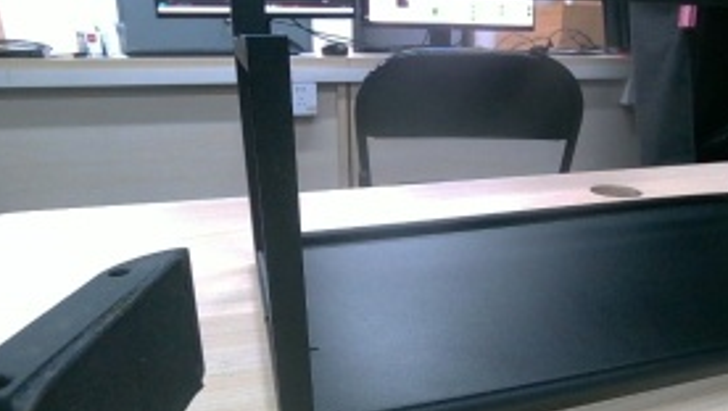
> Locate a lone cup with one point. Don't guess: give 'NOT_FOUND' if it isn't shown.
NOT_FOUND
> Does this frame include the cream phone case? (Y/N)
N
